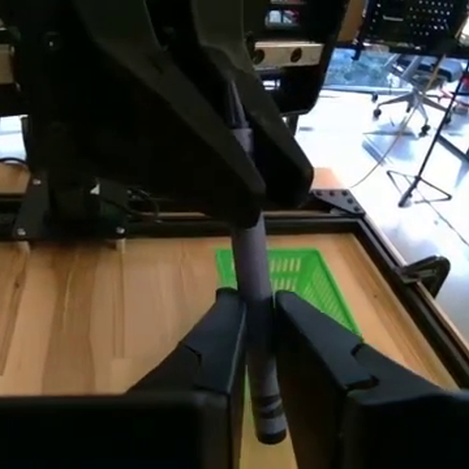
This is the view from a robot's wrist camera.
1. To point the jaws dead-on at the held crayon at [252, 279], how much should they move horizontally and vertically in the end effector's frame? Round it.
0 cm left and 1 cm up
